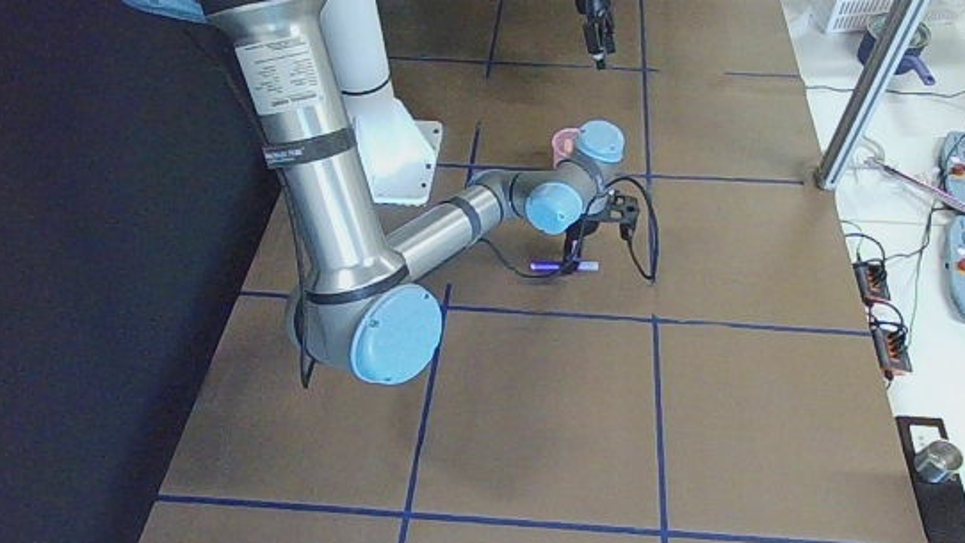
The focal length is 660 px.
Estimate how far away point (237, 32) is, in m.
0.60
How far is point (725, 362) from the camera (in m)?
1.19
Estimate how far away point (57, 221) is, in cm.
88.0
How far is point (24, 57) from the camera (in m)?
0.79
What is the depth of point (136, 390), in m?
1.11
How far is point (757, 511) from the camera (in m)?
1.03
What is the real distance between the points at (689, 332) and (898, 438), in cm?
38.6
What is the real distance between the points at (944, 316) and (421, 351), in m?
1.17
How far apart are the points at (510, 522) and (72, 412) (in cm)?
65.9
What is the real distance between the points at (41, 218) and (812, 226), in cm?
133.6
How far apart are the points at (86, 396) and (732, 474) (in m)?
1.00
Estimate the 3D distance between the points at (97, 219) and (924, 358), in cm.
148.0
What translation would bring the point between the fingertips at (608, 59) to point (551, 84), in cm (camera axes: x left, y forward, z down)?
12.0, 20.9, -2.4
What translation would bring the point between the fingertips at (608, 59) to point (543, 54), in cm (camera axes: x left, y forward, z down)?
13.7, 27.8, -12.9
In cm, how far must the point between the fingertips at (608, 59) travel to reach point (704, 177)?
33.6
